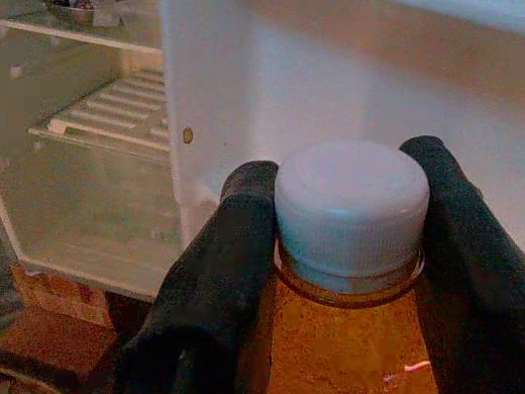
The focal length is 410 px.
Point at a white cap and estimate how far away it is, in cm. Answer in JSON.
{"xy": [351, 198], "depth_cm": 6.7}
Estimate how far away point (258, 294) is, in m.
0.06
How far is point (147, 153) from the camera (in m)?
0.63
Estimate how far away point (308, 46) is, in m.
0.29
